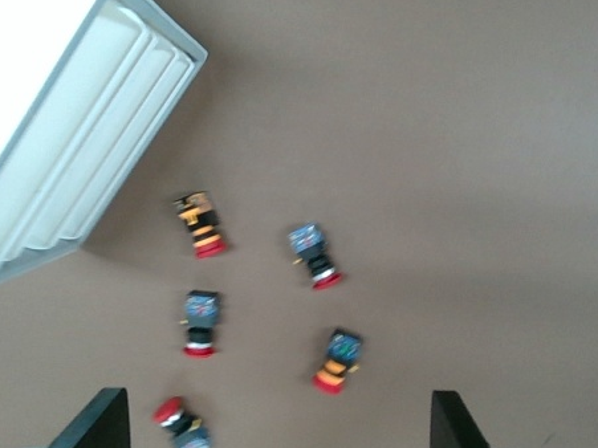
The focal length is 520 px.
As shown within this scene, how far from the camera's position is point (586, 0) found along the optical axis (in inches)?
22.91

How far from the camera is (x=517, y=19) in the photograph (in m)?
0.587

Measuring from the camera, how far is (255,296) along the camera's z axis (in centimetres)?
64.0

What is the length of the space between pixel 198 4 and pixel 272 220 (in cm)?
26.5

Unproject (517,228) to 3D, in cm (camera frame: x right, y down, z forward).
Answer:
(26.8, 0.6, 62.1)

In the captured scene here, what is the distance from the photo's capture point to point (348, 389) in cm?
65.5

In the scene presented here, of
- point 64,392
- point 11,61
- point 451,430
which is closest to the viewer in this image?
point 451,430

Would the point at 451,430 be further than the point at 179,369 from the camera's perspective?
No

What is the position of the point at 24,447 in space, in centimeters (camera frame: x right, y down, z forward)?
(-36.1, 29.4, 67.7)

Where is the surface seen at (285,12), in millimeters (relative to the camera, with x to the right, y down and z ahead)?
(-15, -244, 592)

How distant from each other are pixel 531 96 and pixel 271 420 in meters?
0.515

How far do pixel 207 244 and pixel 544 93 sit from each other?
0.434 meters

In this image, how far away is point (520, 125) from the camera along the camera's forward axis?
0.604 m

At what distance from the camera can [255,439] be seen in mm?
668

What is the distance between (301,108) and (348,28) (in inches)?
4.15

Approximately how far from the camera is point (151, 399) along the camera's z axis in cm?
66.3

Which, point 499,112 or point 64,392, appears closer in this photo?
point 499,112

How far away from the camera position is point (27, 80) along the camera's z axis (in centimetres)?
32.9

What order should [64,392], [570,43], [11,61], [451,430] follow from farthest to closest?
[64,392] > [570,43] > [11,61] > [451,430]

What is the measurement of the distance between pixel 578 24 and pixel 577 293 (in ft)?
1.061

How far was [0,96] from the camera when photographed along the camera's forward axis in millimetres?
331

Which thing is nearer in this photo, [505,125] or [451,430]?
[451,430]

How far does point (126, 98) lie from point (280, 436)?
455 mm
